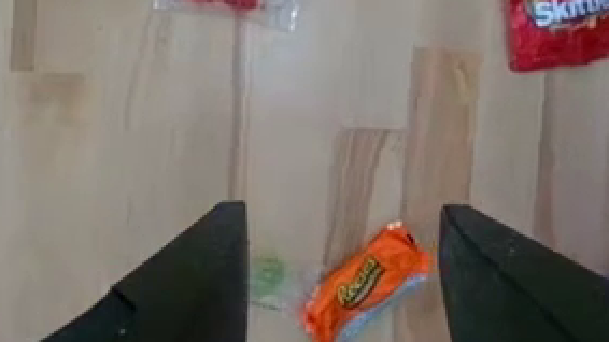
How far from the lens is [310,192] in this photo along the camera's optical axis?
0.397 metres

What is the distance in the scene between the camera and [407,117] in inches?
15.95

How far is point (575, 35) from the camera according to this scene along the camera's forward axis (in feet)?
1.347

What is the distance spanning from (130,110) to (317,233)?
0.410 ft

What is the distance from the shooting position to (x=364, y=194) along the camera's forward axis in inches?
15.94

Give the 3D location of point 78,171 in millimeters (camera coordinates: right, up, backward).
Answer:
(-120, 0, -366)

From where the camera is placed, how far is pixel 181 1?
367 millimetres

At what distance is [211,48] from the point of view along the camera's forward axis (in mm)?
374

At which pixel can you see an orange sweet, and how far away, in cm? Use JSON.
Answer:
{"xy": [362, 280], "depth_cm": 39.5}

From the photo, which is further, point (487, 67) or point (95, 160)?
point (487, 67)

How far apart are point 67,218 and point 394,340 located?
200mm

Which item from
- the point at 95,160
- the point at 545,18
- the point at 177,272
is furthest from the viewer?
the point at 545,18

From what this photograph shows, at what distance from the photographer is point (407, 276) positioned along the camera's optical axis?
15.74 inches

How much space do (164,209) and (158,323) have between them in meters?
0.317

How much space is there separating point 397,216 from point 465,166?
0.051 metres

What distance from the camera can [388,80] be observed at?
399 millimetres

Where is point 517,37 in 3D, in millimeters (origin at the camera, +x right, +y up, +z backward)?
(125, 79, -411)

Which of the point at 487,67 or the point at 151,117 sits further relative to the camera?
the point at 487,67
